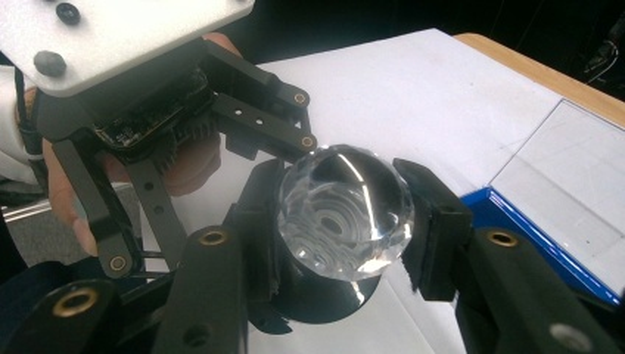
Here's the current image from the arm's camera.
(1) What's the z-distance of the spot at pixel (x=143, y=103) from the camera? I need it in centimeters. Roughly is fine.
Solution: 12 cm
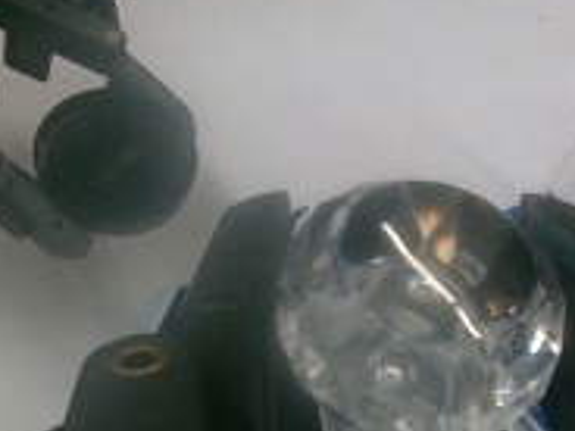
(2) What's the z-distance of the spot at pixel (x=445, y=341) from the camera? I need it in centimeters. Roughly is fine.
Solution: 8 cm
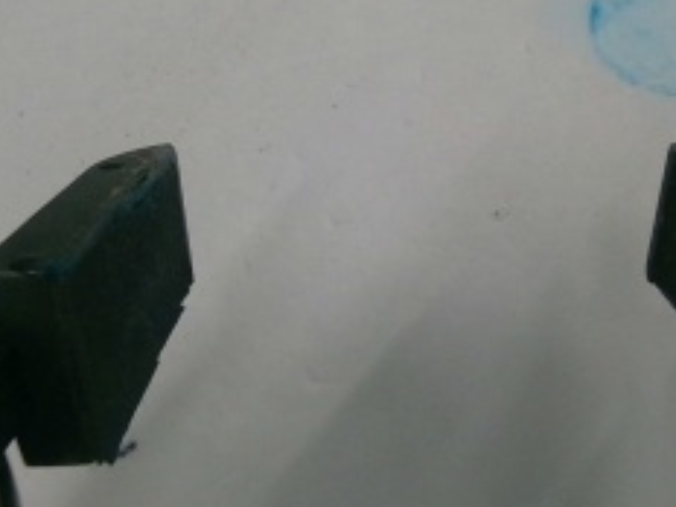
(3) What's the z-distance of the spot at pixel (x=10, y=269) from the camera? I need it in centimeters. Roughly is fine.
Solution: 7 cm
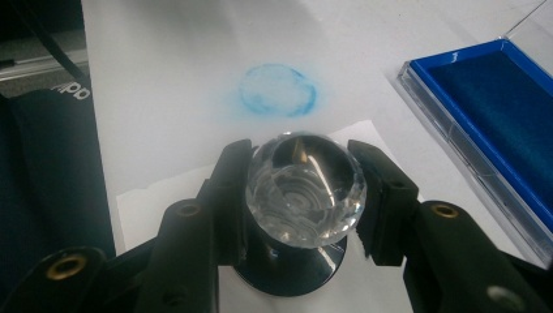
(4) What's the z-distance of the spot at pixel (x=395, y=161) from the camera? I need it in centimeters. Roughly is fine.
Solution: 16 cm
